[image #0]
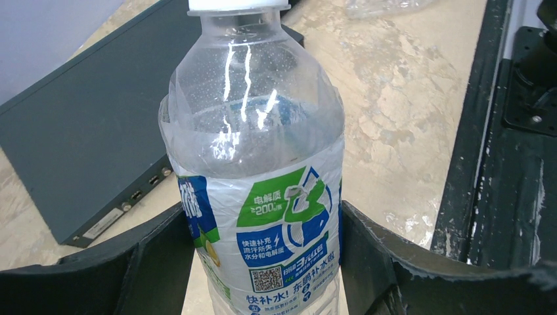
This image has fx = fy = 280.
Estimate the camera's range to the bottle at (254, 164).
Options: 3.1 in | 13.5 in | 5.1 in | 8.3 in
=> 3.1 in
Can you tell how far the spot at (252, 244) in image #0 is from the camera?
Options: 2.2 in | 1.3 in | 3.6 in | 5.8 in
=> 3.6 in
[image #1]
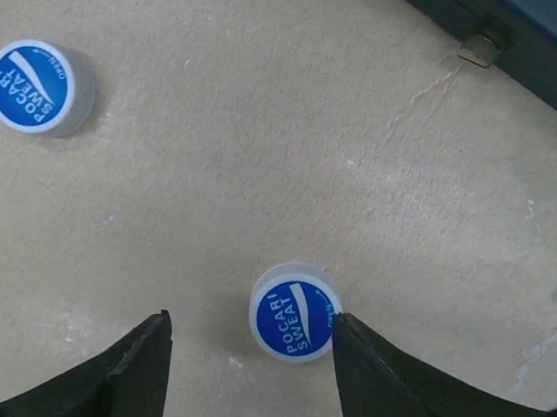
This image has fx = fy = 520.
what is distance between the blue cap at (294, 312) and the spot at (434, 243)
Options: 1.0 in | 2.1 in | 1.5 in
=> 2.1 in
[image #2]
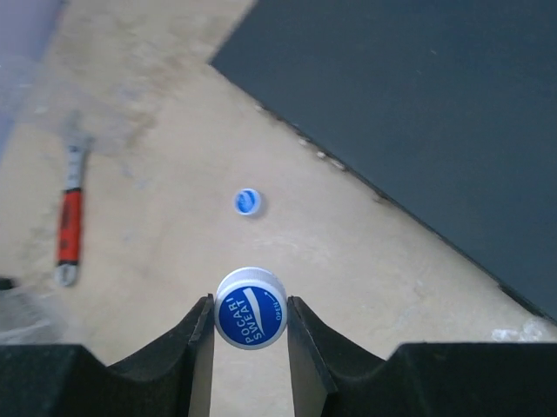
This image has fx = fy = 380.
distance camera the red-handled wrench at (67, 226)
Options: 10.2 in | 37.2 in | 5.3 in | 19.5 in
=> 19.5 in
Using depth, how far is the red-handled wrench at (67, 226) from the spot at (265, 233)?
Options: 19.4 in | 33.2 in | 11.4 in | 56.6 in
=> 11.4 in
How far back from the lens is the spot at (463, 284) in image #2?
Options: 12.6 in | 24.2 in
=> 12.6 in
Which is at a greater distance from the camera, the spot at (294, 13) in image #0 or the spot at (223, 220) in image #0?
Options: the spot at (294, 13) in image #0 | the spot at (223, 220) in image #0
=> the spot at (294, 13) in image #0
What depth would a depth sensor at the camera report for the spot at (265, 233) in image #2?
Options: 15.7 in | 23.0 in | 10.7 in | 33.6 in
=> 15.7 in
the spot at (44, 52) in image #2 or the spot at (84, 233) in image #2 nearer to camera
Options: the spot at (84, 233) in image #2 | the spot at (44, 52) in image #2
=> the spot at (84, 233) in image #2
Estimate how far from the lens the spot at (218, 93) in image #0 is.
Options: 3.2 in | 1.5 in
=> 3.2 in
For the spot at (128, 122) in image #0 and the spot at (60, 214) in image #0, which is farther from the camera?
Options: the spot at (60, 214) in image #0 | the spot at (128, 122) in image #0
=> the spot at (128, 122) in image #0
